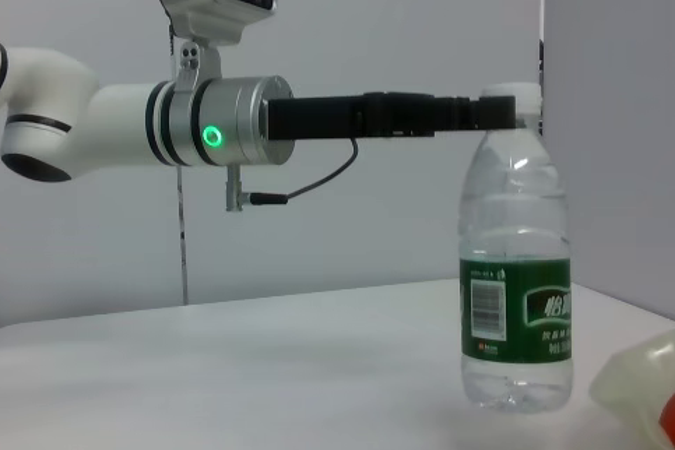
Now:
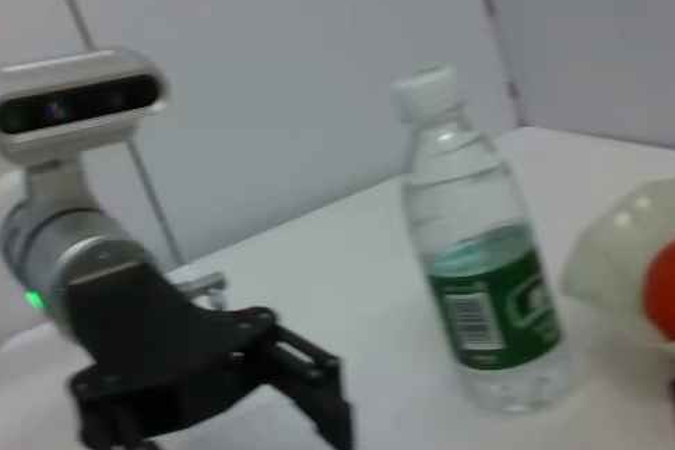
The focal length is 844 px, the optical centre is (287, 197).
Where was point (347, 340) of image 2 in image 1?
[356, 399]
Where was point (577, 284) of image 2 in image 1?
[603, 391]
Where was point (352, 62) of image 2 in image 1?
[404, 164]
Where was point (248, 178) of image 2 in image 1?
[277, 239]
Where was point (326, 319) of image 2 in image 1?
[336, 377]
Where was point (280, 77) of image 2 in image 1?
[335, 157]
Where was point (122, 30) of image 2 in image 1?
hidden
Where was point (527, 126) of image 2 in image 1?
hidden
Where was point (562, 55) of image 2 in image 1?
[599, 214]
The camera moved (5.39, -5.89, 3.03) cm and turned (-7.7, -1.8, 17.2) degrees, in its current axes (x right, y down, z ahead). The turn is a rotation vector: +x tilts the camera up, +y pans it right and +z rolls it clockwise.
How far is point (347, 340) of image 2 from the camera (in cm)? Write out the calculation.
Match in image 1: (356, 399)
Lens distortion: small
With the camera's turn undone = (356, 399) rotated by (7.7, 1.8, -17.2) degrees = (420, 252)
Parallax in y = 252 - 340 = -88 px
Pixels from centre = 252 - 197 = 55 px
Depth = (focal length * move down - pixels from centre * move ahead) / parallax = (844 * (-5.89) - 55 * 3.03) / (-88) = (-4971.16 - 166.65) / (-88) = -5137.81 / (-88) = 58.4 cm
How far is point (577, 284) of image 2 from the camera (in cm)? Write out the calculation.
Match in image 1: (603, 391)
Lens distortion: small
With the camera's turn undone = (603, 391) rotated by (7.7, 1.8, -17.2) degrees = (655, 173)
Parallax in y = 173 - 284 = -111 px
Pixels from centre = 173 - 197 = -24 px
Depth = (focal length * move down - pixels from centre * move ahead) / parallax = (844 * (-5.89) - (-24) * 3.03) / (-111) = (-4971.16 - (-72.72)) / (-111) = -4898.44 / (-111) = 44.1 cm
